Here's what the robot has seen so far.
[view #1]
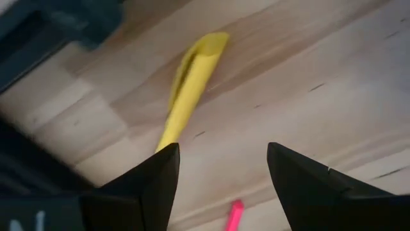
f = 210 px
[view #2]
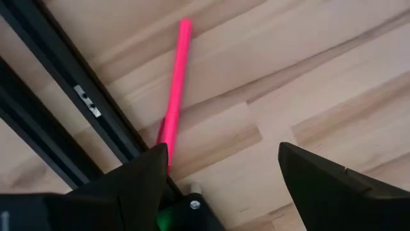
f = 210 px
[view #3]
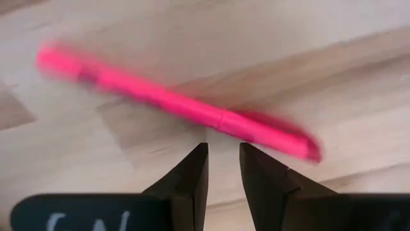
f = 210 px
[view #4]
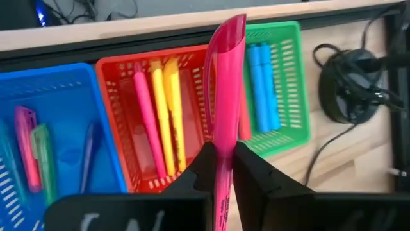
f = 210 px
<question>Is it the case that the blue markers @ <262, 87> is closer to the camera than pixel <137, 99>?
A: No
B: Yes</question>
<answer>A: No</answer>
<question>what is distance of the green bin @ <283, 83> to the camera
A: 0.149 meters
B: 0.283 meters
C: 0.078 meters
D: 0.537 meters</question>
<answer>B: 0.283 meters</answer>
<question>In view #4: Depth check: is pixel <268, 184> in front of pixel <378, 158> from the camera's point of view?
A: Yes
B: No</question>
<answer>A: Yes</answer>
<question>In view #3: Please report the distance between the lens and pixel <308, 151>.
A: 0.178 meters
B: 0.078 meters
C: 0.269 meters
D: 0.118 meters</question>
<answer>D: 0.118 meters</answer>
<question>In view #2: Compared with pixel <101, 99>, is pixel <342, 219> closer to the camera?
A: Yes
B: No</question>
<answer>A: Yes</answer>
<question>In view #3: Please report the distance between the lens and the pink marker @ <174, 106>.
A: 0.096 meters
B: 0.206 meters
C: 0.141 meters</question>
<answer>A: 0.096 meters</answer>
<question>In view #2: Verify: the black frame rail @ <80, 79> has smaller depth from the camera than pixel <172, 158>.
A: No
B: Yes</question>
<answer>B: Yes</answer>
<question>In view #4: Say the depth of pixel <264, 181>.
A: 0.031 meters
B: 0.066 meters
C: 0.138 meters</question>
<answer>B: 0.066 meters</answer>
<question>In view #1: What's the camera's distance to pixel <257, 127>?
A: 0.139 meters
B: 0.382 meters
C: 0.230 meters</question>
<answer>A: 0.139 meters</answer>
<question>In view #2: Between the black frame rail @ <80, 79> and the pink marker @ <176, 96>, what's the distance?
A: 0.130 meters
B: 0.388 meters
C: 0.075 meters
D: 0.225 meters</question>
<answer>C: 0.075 meters</answer>
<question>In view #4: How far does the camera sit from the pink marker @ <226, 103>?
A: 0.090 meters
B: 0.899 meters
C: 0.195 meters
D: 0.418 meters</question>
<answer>A: 0.090 meters</answer>
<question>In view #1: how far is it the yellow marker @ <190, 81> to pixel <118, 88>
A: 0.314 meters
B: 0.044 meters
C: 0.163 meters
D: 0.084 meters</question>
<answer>B: 0.044 meters</answer>
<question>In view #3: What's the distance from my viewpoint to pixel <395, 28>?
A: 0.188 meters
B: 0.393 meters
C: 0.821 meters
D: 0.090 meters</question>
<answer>D: 0.090 meters</answer>
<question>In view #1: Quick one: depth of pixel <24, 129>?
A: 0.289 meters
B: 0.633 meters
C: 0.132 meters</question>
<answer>C: 0.132 meters</answer>
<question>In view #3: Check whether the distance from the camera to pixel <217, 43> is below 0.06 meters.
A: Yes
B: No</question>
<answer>B: No</answer>
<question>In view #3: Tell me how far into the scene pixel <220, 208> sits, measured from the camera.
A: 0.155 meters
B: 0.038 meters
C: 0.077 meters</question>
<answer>A: 0.155 meters</answer>
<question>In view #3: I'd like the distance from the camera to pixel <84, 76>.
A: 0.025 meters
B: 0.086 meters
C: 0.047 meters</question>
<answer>B: 0.086 meters</answer>
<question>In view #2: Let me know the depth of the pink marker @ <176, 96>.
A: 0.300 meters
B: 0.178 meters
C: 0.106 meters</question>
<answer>B: 0.178 meters</answer>
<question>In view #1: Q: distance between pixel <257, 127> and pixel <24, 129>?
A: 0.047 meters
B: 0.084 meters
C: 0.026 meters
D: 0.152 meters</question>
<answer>D: 0.152 meters</answer>
